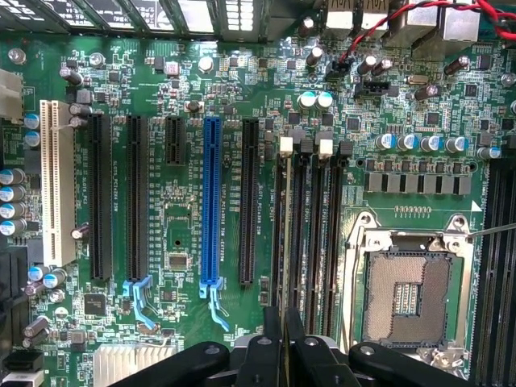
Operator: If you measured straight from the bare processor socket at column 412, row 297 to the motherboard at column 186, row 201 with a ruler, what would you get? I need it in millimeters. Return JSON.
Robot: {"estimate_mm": 146}
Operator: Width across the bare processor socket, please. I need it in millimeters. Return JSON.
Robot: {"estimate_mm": 49}
